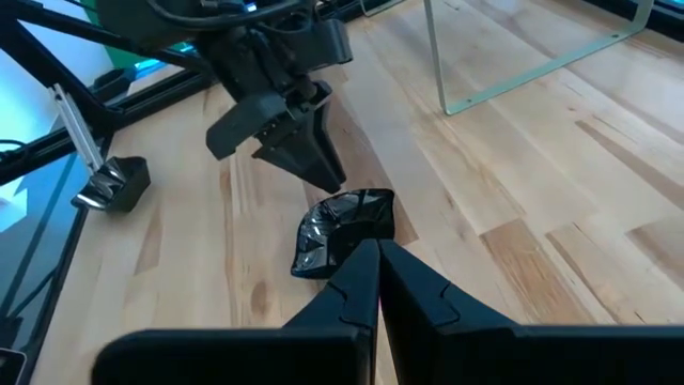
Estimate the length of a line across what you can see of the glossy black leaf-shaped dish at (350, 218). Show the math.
Physical size ≈ 10.0 cm
Opposite edges: (295, 257), (393, 197)
Apparent size = √((393 − 295)² + (257 − 197)²) = 115 px
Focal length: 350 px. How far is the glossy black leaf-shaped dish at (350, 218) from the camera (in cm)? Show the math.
Depth = focal length × physical size ÷ apparent size = 350 × 10.0 ÷ 115 = 30.4 cm
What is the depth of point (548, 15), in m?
0.435
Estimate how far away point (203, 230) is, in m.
0.391
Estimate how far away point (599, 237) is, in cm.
25.3
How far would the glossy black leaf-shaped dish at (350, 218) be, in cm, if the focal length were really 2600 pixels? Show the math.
Depth = focal length × physical size ÷ apparent size = 2600 × 10.0 ÷ 115 = 226.1 cm
